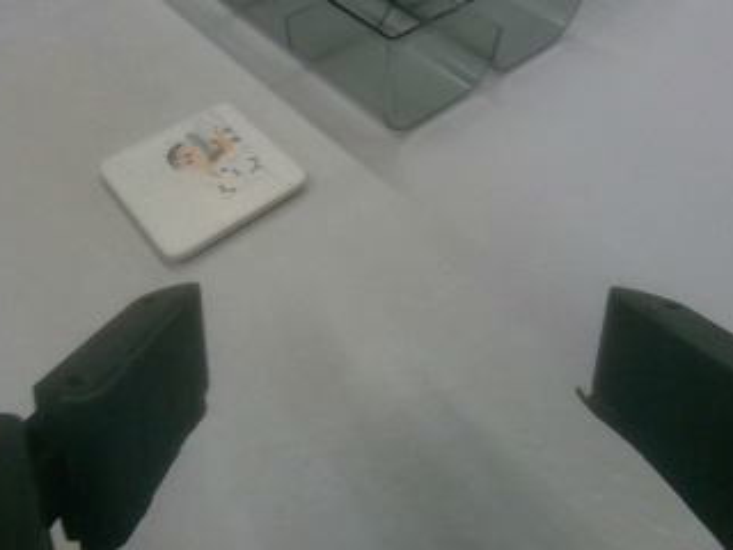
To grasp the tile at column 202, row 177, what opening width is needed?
That'd be about 0.06 m.

